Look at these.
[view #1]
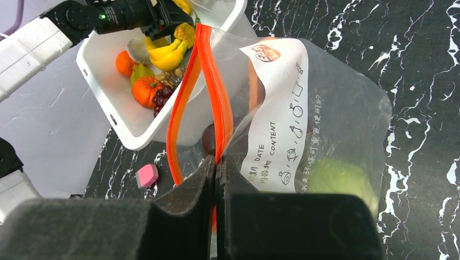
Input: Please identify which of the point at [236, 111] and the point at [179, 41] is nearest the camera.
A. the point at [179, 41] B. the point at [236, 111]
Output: B
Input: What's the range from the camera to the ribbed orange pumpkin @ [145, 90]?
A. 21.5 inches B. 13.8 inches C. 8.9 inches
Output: A
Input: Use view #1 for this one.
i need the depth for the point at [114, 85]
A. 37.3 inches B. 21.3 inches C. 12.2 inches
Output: B
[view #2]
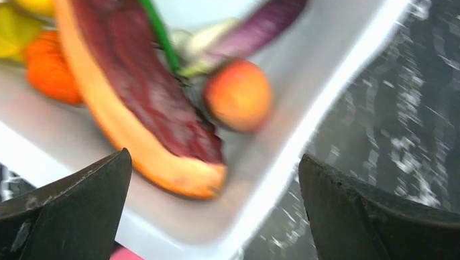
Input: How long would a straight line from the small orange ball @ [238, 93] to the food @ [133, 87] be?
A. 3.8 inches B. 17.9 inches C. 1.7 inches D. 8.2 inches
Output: A
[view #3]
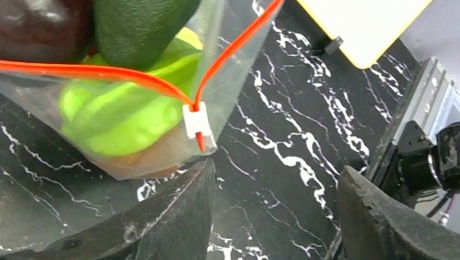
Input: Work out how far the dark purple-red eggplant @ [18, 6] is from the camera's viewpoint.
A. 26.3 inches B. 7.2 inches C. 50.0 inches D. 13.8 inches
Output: B
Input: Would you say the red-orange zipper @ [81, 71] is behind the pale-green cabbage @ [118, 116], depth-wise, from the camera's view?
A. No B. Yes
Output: A
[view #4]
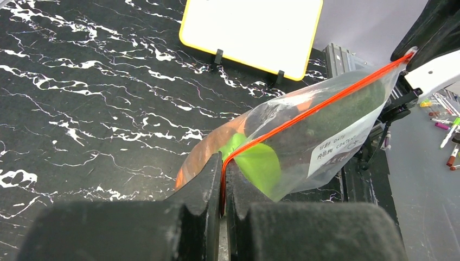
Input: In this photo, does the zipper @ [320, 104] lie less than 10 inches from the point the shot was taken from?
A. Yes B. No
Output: A
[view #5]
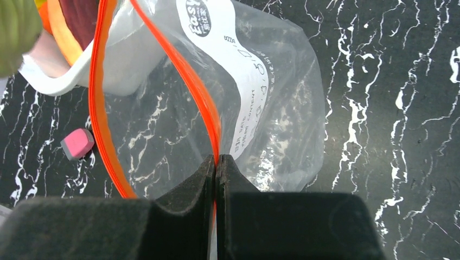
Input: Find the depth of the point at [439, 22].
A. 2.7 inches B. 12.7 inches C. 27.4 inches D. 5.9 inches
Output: B
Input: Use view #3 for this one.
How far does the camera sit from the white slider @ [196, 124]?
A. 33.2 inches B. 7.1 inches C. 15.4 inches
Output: B
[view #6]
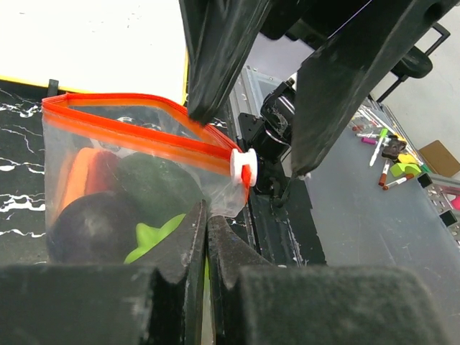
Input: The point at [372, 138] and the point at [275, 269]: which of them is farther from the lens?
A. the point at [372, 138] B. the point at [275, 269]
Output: A
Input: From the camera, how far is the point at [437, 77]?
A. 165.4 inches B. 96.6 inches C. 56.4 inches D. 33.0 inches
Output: B
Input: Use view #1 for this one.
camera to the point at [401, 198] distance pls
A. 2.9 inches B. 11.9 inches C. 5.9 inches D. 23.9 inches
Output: B
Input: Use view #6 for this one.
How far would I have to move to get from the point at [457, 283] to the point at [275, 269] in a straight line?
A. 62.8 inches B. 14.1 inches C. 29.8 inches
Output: C
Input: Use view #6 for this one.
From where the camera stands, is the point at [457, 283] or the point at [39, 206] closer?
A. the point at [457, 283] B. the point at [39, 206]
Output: B
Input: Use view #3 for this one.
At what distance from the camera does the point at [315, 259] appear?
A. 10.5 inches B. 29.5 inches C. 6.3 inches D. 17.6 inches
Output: D
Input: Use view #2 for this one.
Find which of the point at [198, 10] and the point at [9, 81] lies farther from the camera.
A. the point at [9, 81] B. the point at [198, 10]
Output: B
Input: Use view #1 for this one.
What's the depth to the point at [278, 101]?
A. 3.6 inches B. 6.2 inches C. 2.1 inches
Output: B
